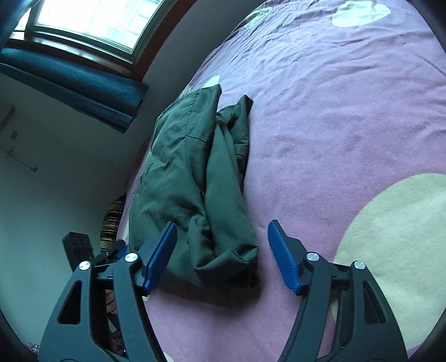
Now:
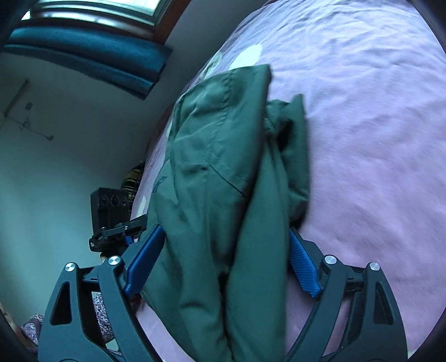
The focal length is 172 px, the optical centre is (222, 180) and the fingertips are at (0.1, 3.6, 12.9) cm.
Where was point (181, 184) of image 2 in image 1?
[169, 152]
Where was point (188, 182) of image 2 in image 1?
[174, 148]
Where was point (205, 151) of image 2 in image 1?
[182, 131]
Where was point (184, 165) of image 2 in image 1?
[170, 142]
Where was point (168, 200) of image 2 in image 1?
[159, 168]
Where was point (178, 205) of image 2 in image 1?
[167, 164]
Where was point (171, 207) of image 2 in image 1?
[162, 169]
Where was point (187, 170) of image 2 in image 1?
[172, 143]
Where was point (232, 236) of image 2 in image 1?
[203, 167]
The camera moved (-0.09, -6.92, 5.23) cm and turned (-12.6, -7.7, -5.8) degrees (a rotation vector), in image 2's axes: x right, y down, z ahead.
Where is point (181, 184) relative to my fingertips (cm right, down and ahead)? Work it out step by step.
Same point in image 1: (169, 152)
Lens distortion: small
With the camera's turn undone = (169, 152) rotated by (12.6, 7.7, 5.8) degrees = (196, 108)
Parallax in y = 108 - 184 = -76 px
Pixels from centre = 108 - 180 = -72 px
Depth = (focal length × move down - pixels from centre × move ahead) / parallax = (172 × (-6.92) - (-72) × 5.23) / (-76) = (-1190.24 - (-376.56)) / (-76) = -813.68 / (-76) = 10.7 cm
Right of the camera = (x - centre x) × depth / focal length = (181 - 222) × 10.7 / 172 = -2.6 cm
Down from the camera = (y - centre y) × depth / focal length = (184 - 180) × 10.7 / 172 = 0.2 cm
From the fingertips = (right, down, depth) - fingertips = (-2.6, 0.2, 10.7) - (0.1, 3.6, 12.9) = (-2.7, -3.4, -2.2) cm
Would the fingertips close on that exact spot? no
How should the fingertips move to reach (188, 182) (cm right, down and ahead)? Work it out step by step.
Same point in image 1: (174, 148)
Lens distortion: small
With the camera's turn undone = (174, 148) rotated by (12.6, 7.7, 5.8) degrees = (201, 104)
Parallax in y = 104 - 182 = -78 px
Pixels from centre = 104 - 180 = -76 px
Depth = (focal length × move down - pixels from centre × move ahead) / parallax = (172 × (-6.92) - (-76) × 5.23) / (-78) = (-1190.24 - (-397.48)) / (-78) = -792.76 / (-78) = 10.2 cm
Right of the camera = (x - centre x) × depth / focal length = (188 - 222) × 10.2 / 172 = -2.0 cm
Down from the camera = (y - centre y) × depth / focal length = (182 - 180) × 10.2 / 172 = 0.1 cm
From the fingertips = (right, down, depth) - fingertips = (-2.0, 0.1, 10.2) - (0.1, 3.6, 12.9) = (-2.1, -3.5, -2.7) cm
Would the fingertips close on that exact spot? no
